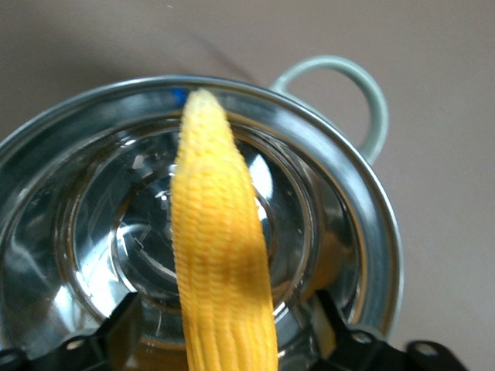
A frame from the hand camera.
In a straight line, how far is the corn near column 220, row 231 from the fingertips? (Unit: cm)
Roughly 4.1 cm.
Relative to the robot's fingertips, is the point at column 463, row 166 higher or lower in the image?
Higher.
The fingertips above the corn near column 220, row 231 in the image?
No.
